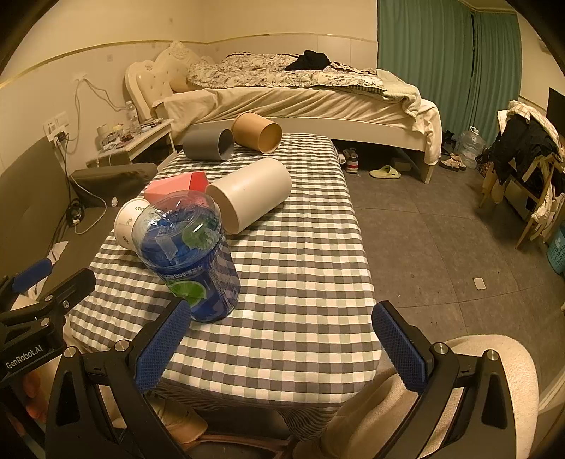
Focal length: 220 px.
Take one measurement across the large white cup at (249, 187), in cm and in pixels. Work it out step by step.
Physical span ~ 6.5 cm
Edges: (240, 168), (263, 214)
Span in the image = sqrt((263 - 240)**2 + (214 - 168)**2) = 51 px
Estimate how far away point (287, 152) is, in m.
0.449
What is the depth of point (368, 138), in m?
1.164
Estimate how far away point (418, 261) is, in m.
0.839
